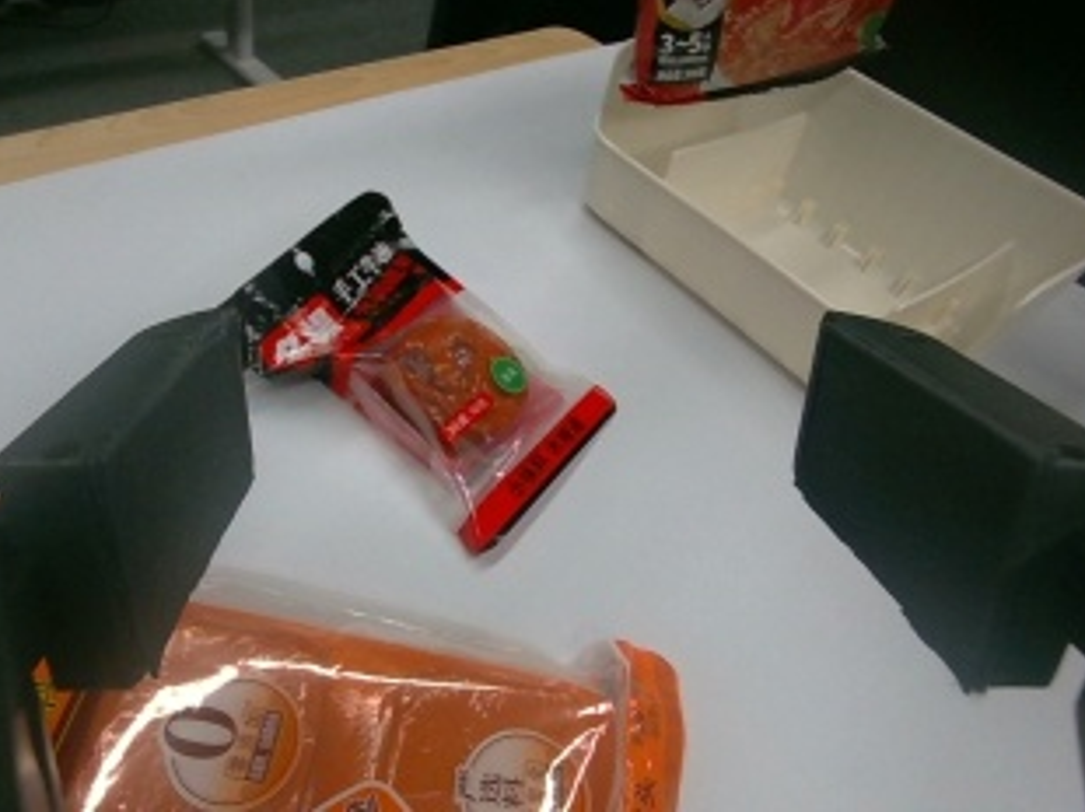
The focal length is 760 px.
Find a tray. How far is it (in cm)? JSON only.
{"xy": [1044, 236], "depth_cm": 37.8}
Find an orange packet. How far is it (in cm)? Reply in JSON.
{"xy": [407, 722], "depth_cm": 21.7}
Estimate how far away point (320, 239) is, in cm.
33.0
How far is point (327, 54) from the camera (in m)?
2.003
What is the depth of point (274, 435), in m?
0.298
